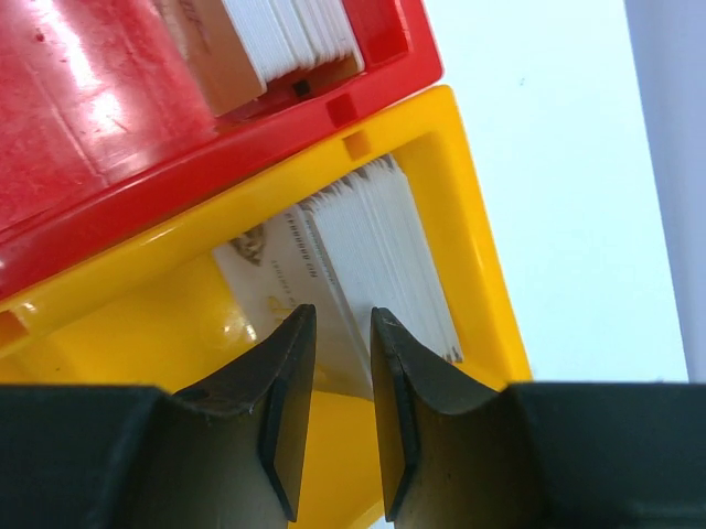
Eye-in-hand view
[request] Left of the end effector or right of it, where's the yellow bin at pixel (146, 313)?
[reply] left
